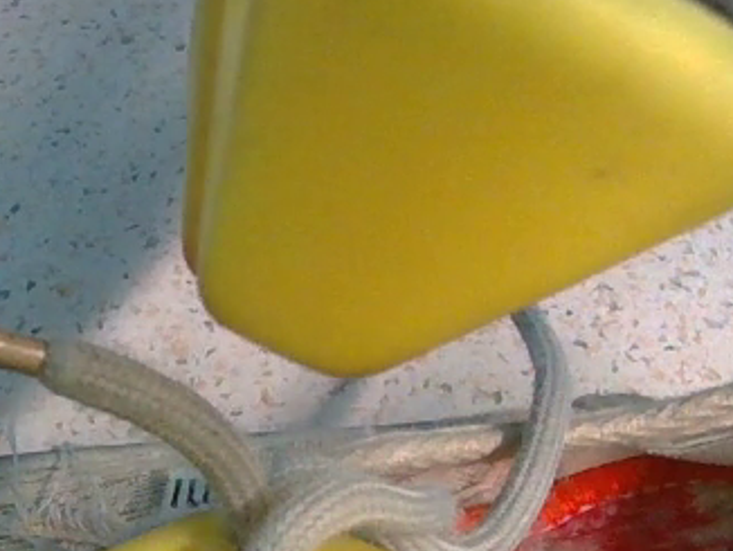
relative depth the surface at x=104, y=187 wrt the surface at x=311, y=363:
0.164 metres
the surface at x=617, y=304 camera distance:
0.227 metres
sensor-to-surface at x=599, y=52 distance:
0.046 metres
